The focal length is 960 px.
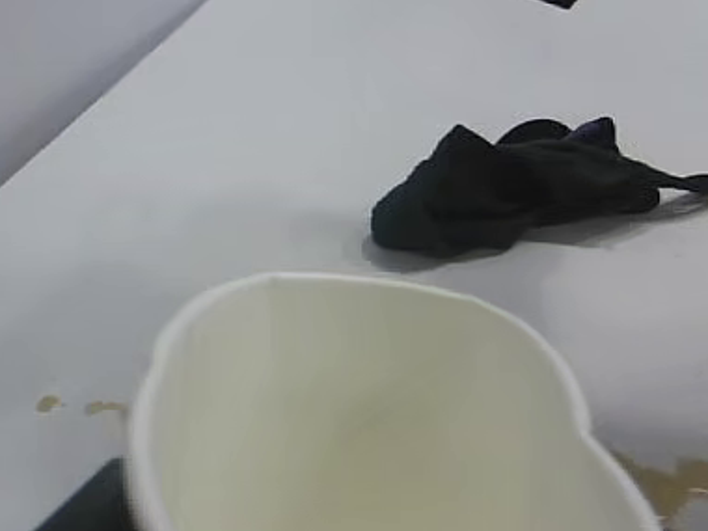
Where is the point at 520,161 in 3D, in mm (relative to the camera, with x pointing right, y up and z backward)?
(74, 46, -431)

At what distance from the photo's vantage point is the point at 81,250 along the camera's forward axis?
1.471 ft

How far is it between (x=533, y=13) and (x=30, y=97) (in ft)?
1.154

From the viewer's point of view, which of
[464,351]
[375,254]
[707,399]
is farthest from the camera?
[375,254]

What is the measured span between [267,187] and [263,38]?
0.211m

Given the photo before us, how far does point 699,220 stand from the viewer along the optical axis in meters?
0.452

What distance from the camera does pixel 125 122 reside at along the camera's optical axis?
0.562 meters

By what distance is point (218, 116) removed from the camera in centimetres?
56.7

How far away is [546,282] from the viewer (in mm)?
416

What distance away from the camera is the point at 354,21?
693mm

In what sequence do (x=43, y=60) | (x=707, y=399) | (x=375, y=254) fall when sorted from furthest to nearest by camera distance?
(x=43, y=60)
(x=375, y=254)
(x=707, y=399)

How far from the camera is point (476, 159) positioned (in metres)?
0.422

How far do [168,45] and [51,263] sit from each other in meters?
0.271

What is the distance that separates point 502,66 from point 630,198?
0.635ft

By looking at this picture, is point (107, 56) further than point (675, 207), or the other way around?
point (107, 56)

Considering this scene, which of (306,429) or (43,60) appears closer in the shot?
(306,429)

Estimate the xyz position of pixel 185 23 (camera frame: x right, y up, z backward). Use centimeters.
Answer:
(-12.0, 17.3, -69.5)

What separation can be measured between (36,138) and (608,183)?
32.1cm

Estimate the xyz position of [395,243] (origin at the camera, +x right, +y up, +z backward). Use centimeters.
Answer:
(1.9, 1.0, -42.9)

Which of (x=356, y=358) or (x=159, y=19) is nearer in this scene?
(x=356, y=358)

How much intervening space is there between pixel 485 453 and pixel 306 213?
33.9 centimetres

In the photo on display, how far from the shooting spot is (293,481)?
0.154 meters

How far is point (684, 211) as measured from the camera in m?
0.460
